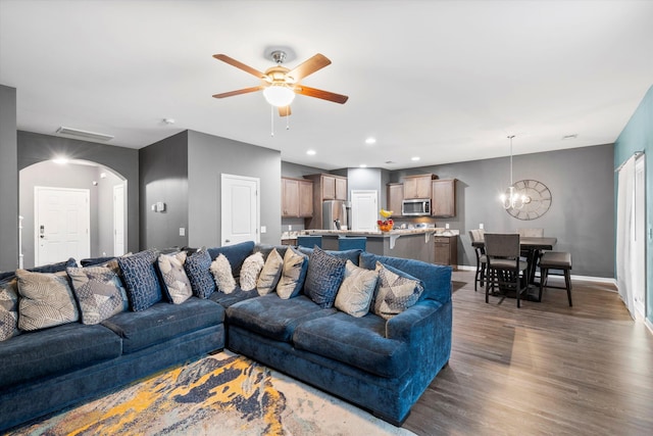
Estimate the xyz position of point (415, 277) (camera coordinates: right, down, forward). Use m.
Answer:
(0.74, 0.49, 2.62)

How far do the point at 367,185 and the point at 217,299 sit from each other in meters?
6.02

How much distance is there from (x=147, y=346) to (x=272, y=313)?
0.99 metres

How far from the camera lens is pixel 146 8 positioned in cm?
209

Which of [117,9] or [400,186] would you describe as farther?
[400,186]

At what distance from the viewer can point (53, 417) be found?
2.04m

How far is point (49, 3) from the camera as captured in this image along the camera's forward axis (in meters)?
2.04

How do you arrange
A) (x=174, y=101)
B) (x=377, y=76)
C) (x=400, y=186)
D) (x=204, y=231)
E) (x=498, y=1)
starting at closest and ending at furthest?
(x=498, y=1)
(x=377, y=76)
(x=174, y=101)
(x=204, y=231)
(x=400, y=186)

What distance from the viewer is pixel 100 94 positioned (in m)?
3.48

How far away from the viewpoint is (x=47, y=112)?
404cm

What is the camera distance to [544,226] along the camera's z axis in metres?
6.71

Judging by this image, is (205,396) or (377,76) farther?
(377,76)

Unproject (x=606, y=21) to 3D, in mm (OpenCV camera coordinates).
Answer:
(1983, -1387, 2242)

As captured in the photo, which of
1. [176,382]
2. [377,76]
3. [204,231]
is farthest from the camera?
[204,231]

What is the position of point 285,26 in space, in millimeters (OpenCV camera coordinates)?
(-298, -1385, 2287)

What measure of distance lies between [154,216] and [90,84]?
9.39 feet

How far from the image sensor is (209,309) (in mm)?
2898

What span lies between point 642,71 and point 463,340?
310 cm

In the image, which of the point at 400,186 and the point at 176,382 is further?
the point at 400,186

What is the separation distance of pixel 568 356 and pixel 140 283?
12.7 feet

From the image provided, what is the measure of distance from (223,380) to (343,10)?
2.81 metres

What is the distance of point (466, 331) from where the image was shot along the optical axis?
137 inches

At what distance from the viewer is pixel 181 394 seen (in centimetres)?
226
